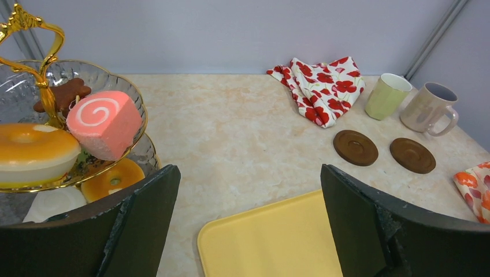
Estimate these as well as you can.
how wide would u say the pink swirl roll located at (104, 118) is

About 6 cm across.

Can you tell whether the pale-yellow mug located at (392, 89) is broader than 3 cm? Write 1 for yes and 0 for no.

1

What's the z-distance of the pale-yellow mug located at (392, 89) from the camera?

Depth: 64 cm.

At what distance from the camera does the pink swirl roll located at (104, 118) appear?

Approximately 21 cm.

